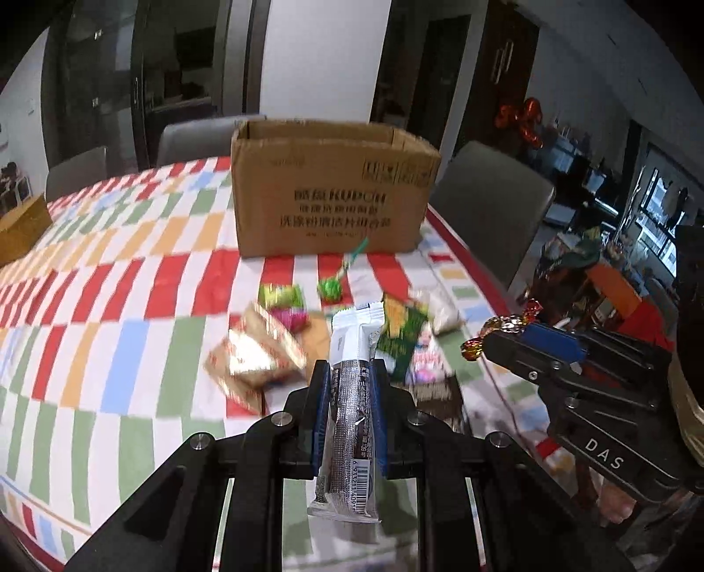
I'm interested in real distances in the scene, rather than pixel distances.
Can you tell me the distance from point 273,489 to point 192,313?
254 millimetres

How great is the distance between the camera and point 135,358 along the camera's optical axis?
203mm

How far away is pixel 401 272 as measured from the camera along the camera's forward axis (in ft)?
1.13

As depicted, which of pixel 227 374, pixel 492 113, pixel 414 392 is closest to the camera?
pixel 227 374

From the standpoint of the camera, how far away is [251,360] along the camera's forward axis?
0.596ft

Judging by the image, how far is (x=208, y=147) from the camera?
65.3 centimetres

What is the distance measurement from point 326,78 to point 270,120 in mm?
1134

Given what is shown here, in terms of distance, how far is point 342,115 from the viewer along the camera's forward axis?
121.7cm

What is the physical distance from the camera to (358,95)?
1.14 metres

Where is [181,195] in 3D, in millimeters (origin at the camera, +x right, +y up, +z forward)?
(-335, 208, 440)

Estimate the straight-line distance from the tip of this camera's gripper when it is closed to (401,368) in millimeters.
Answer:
108

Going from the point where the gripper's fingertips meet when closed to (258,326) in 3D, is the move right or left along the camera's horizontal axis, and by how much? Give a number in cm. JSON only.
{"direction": "left", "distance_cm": 6.9}

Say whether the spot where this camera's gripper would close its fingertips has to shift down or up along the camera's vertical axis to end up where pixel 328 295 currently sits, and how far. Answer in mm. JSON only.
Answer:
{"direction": "up", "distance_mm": 39}

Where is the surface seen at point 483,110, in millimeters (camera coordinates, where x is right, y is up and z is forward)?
(1268, 1776, 1846)

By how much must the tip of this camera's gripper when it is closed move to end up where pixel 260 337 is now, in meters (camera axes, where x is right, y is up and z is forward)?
(-0.066, 0.006, 0.063)

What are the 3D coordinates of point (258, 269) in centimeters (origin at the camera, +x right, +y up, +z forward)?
(-11.0, 3.7, 31.5)

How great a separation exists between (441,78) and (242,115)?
275.2 centimetres

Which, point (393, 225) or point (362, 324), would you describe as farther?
point (393, 225)

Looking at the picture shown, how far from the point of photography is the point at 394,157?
25.8 centimetres

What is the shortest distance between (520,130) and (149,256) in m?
2.88

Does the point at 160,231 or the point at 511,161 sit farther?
the point at 511,161

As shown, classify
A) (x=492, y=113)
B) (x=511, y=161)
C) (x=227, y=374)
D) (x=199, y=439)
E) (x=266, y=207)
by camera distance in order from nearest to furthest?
(x=199, y=439)
(x=227, y=374)
(x=266, y=207)
(x=511, y=161)
(x=492, y=113)

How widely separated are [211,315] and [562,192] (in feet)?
12.96

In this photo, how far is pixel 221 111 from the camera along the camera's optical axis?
1215 mm

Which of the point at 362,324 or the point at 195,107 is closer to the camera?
the point at 362,324

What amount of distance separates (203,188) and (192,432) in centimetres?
48.0

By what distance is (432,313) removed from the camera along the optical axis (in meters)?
0.27
